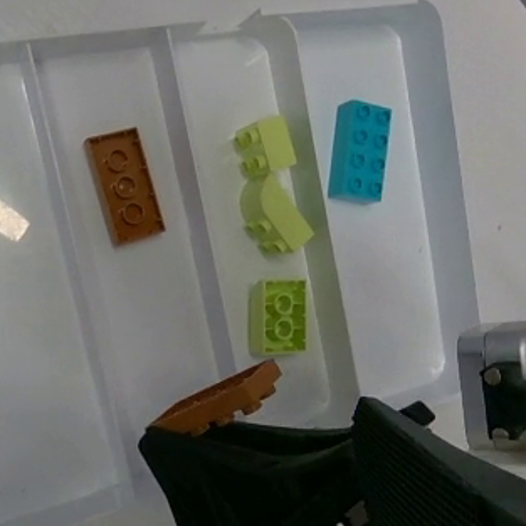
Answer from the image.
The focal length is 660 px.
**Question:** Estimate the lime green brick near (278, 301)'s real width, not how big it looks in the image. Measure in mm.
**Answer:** about 38 mm

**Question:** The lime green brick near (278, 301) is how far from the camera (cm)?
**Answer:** about 42.9 cm

